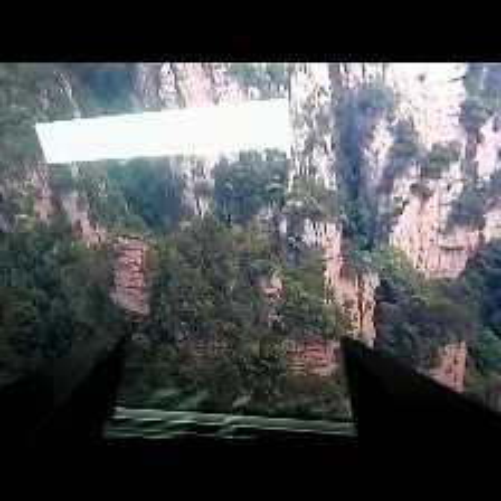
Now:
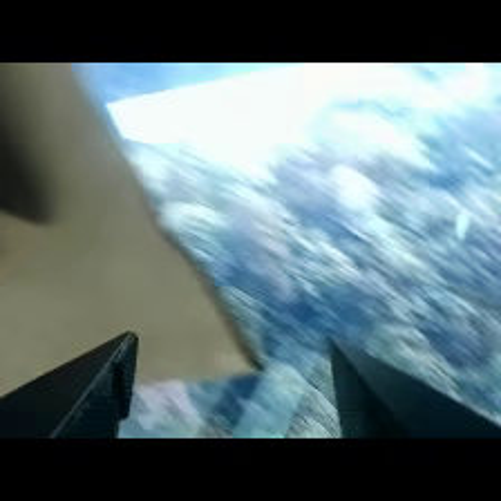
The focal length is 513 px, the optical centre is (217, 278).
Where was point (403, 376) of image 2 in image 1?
on the gripper
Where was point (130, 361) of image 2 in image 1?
on the gripper
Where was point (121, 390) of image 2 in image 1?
on the gripper
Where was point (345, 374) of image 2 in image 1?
on the gripper
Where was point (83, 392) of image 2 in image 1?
on the gripper
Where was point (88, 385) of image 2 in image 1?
on the gripper
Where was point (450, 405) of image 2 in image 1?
on the gripper
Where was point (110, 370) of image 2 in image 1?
on the gripper
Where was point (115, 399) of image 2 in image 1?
on the gripper
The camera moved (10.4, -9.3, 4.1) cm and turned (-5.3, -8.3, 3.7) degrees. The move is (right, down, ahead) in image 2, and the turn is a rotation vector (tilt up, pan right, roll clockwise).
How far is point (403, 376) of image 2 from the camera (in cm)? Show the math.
Same point in image 1: it moves with the camera, so can't triangulate
Depth by eye ~ 13.4 cm
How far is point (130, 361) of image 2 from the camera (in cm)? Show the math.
Same point in image 1: it moves with the camera, so can't triangulate
Depth by eye ~ 15.6 cm
